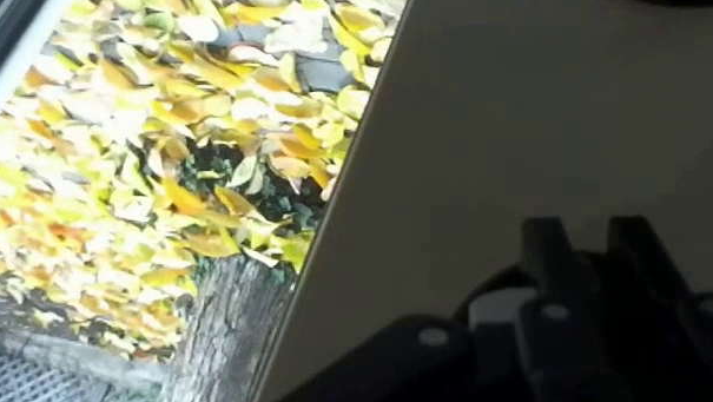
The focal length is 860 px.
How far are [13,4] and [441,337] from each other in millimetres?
250

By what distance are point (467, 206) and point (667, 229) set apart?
0.158ft

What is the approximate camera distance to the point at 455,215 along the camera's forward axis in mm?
211

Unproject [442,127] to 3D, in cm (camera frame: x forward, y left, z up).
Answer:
(22.4, -2.3, 1.9)

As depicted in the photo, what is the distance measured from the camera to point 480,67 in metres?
0.231

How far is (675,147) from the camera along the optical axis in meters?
0.206

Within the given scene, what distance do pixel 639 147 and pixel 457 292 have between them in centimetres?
5.8

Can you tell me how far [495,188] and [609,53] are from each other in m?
0.050

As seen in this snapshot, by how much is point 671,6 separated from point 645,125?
0.039 meters

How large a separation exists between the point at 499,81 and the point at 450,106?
0.58 inches

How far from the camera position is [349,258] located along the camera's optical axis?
211mm

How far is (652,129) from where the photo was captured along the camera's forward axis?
0.690ft

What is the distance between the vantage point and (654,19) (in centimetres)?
22.5

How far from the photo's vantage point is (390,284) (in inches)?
8.08

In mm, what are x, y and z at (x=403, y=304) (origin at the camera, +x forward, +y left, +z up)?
(202, -11, -24)

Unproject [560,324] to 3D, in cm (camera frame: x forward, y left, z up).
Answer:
(12.2, -2.9, -1.8)

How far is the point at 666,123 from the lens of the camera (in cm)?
21.0

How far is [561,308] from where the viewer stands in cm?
12.6
